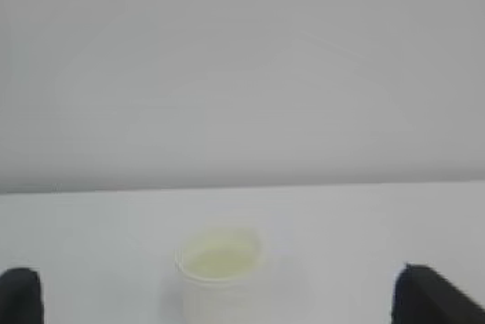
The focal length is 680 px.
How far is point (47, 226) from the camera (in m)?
0.704
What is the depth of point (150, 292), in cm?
61.7
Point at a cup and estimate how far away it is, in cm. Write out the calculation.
Pixel: (219, 261)
Edge pixels: (183, 288), (251, 288)
Size in pixels = 251 − 183 = 68 px
Physical size ≈ 5.2 cm
Distance = focal length × physical size / size in pixels = 680 × 5.2 / 68 = 52.0 cm
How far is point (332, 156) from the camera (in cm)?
78.7
